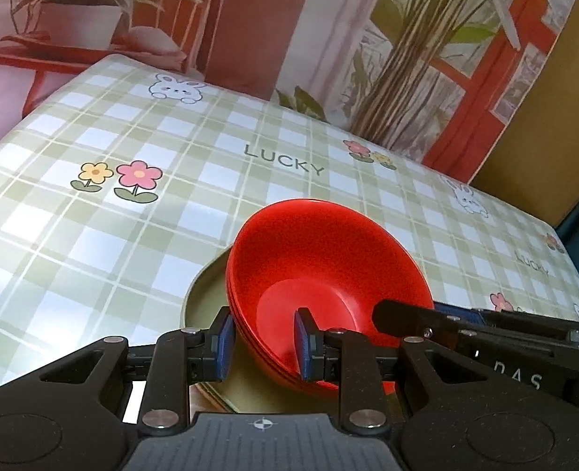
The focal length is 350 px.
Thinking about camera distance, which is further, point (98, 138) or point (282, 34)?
point (282, 34)

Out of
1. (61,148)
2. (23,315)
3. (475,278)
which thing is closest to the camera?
(23,315)

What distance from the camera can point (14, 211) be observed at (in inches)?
7.88

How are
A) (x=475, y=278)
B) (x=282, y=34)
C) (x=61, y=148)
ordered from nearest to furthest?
(x=61, y=148) < (x=475, y=278) < (x=282, y=34)

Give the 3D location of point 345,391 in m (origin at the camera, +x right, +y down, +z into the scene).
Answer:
(0.013, 0.034, 0.071)

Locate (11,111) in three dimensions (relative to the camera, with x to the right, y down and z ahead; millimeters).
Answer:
(-464, -209, 422)

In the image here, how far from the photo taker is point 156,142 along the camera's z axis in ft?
1.016

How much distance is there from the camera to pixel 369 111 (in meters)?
0.506

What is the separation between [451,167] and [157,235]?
19.53 inches

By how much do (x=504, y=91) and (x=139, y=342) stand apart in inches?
22.41

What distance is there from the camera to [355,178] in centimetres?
38.6

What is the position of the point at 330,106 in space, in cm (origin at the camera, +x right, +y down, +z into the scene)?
(6.4, -19.6, 50.6)

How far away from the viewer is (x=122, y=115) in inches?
12.62

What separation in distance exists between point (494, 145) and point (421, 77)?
18.0 centimetres

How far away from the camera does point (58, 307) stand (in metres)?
0.174

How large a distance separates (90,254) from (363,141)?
384 millimetres

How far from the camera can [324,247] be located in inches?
8.09

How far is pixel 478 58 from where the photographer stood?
40.7 cm

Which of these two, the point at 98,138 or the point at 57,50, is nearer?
the point at 98,138

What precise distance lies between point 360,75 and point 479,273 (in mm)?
312

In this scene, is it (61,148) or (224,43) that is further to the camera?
(224,43)

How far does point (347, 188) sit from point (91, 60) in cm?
43.7

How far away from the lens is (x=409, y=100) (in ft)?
1.571
